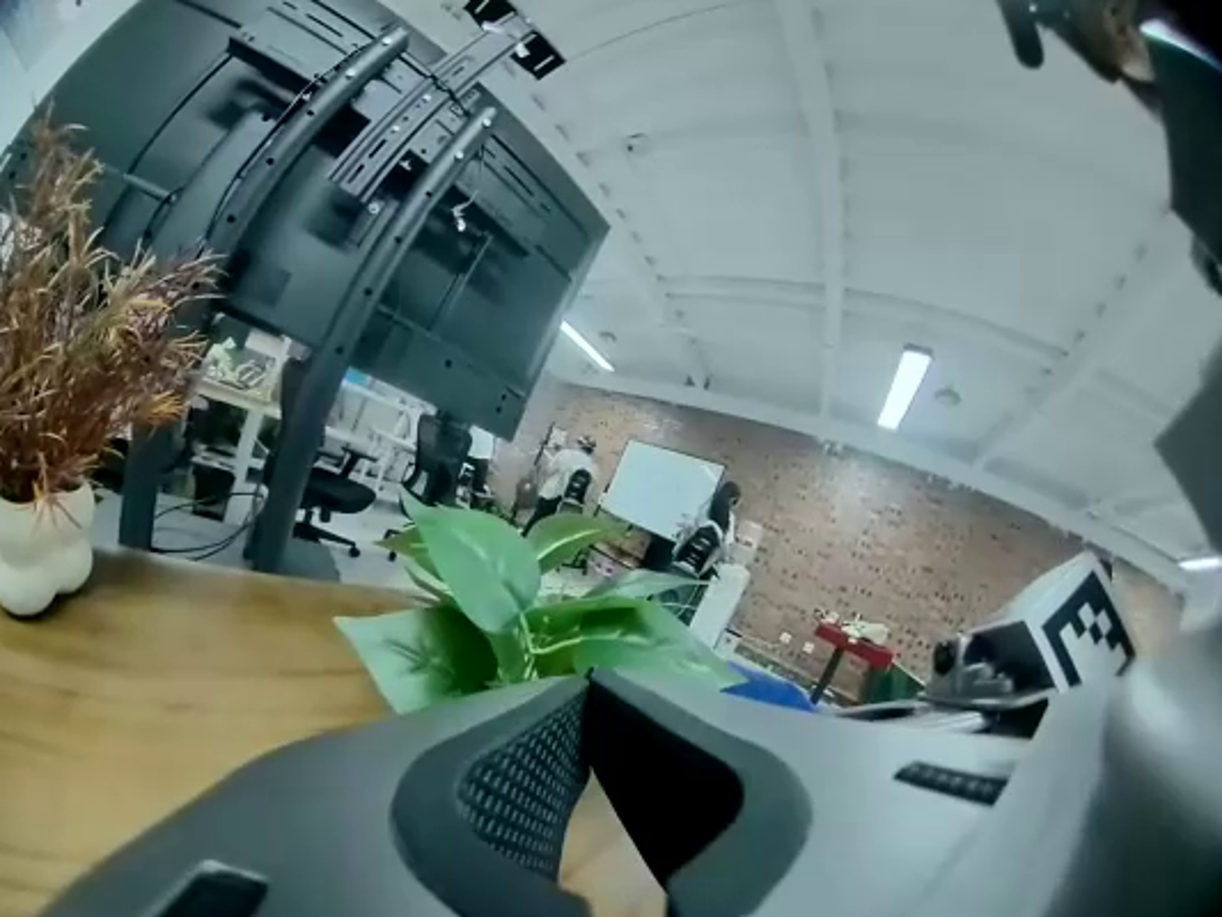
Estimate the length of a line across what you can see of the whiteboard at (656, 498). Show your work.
Physical size: about 90.2 cm
Opposite edges: (643, 529), (678, 451)
Apparent size = sqrt((678 - 643)^2 + (529 - 451)^2) = 85 px
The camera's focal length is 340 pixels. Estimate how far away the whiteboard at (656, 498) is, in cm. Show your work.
Depth = focal length * physical size / apparent size = 340 * 90.2 / 85 = 360.8 cm
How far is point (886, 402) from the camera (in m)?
2.066
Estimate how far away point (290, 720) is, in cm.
16.7
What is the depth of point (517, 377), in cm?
76.7
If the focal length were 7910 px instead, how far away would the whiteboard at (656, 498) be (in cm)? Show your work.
Depth = focal length * physical size / apparent size = 7910 * 90.2 / 85 = 8393.9 cm
